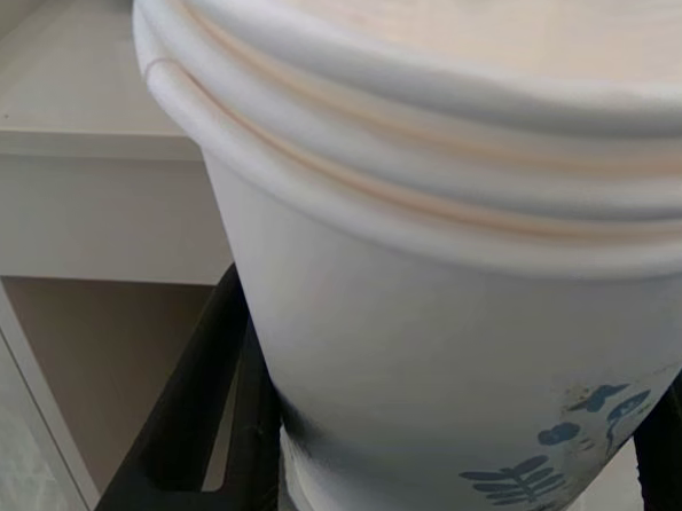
Point (136, 167) has a depth from the camera of 0.388 m.
Going straight from point (45, 328) to point (73, 141) covers 0.185 m.
In this photo, of point (45, 328) and the counter near (30, 96), the one closer to the camera is the counter near (30, 96).
In this photo, of point (73, 141) and point (31, 376), the one closer to the camera is point (73, 141).
Looking through the camera, point (107, 95) is about 0.405 m away.
The distance from the camera to point (15, 189) is 0.411 m.
